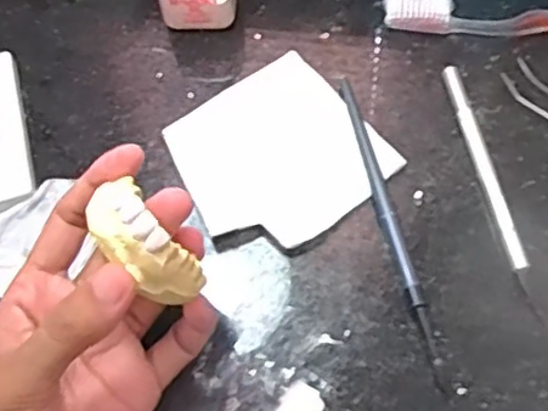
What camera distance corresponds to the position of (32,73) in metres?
0.424

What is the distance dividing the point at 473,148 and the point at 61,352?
218 mm

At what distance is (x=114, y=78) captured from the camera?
41.4cm

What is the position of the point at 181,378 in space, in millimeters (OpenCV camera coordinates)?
(-40, 74, 337)

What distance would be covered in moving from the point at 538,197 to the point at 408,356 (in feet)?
0.337

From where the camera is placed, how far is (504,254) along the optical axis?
35.1 centimetres

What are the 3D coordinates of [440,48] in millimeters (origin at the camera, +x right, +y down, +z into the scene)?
(93, -88, 410)

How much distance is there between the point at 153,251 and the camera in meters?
0.273

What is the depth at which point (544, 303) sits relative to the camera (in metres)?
0.342

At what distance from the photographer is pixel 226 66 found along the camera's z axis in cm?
41.7

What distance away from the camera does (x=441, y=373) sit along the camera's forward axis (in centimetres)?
33.1

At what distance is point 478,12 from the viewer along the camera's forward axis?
0.414 metres

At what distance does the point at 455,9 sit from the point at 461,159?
9.5 centimetres

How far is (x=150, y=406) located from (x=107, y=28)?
8.86 inches

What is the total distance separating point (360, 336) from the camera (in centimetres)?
34.2

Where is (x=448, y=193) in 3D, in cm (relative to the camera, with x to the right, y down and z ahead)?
(8.7, -0.7, 37.1)
